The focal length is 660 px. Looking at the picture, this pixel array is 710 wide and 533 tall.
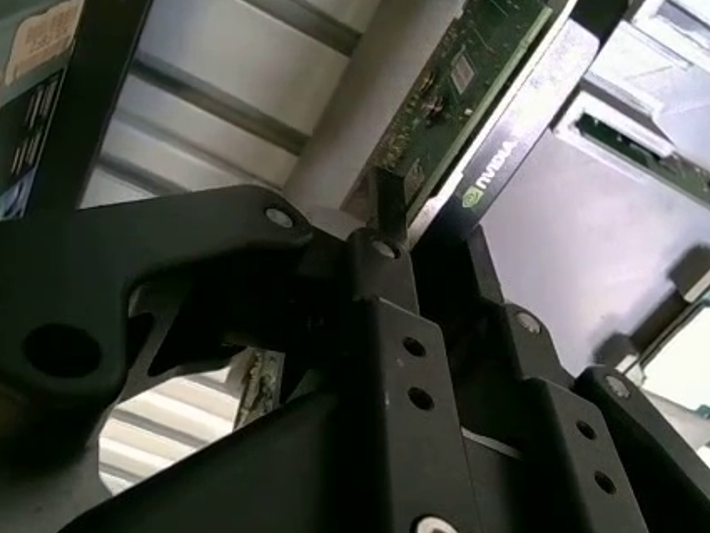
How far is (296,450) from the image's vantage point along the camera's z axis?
0.075 metres

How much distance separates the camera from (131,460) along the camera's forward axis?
32.5 cm

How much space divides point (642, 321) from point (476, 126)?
163 millimetres

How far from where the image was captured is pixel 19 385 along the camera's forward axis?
0.063 meters

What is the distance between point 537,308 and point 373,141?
92mm

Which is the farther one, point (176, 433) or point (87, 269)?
point (176, 433)

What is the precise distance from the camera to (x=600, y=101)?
186mm

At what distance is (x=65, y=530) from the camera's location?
0.059 metres

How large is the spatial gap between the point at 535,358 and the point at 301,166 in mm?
139

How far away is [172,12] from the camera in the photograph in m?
0.207

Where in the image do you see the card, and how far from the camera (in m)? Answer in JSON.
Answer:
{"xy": [468, 67], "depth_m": 0.135}

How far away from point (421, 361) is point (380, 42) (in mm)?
144

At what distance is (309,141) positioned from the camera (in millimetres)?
227

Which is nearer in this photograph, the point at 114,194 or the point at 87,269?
the point at 87,269

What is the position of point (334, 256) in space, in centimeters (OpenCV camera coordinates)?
(-0.4, -0.2, 12.2)

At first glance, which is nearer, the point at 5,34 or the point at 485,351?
the point at 485,351

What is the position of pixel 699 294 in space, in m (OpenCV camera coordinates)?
(0.125, 0.010, 0.233)

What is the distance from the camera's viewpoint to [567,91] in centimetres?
12.2
